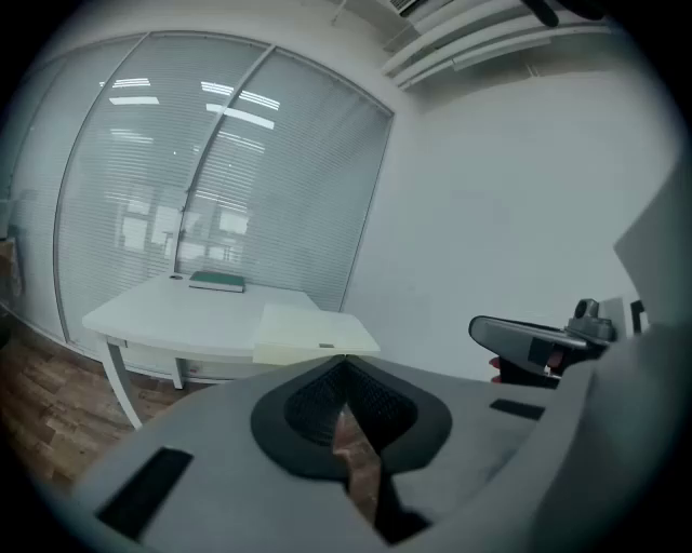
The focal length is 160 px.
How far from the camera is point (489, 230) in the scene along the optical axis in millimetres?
687

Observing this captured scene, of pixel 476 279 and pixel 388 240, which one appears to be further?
pixel 388 240

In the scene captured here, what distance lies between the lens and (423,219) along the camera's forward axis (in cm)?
95.3

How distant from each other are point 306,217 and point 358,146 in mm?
650

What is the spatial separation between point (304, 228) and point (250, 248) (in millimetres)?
335

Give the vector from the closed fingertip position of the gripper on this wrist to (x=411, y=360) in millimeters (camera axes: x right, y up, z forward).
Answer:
(419, -501, 846)

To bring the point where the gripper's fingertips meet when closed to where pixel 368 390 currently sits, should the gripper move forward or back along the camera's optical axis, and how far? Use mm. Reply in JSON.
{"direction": "back", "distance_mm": 32}

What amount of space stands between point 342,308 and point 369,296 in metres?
0.222

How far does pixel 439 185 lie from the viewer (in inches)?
34.31

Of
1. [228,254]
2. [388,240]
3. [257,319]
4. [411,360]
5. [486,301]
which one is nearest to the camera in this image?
[257,319]

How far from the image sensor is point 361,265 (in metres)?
1.168

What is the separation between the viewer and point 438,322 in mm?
868

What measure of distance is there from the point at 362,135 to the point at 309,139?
0.412 m

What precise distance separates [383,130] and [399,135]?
140mm

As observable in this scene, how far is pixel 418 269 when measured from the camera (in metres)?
0.973

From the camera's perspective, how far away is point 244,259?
2.715ft

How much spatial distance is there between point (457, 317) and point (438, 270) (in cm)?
28.9

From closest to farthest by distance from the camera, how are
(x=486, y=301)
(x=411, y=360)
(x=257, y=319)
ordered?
(x=257, y=319)
(x=486, y=301)
(x=411, y=360)

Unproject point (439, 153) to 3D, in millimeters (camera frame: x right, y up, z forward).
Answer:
(623, 816, 851)

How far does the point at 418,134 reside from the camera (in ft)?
3.070

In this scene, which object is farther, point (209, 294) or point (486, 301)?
point (486, 301)

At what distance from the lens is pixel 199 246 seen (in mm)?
692

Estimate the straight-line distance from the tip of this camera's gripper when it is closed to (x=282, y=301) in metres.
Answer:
0.716

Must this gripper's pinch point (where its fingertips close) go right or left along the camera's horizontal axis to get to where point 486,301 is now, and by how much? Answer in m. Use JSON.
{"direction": "right", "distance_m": 0.721}

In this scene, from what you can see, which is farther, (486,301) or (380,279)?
(380,279)

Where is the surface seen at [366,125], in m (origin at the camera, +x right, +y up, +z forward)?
(0.148, 1.114, 0.953)

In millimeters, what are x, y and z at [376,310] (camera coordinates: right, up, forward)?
(225, -255, 1166)
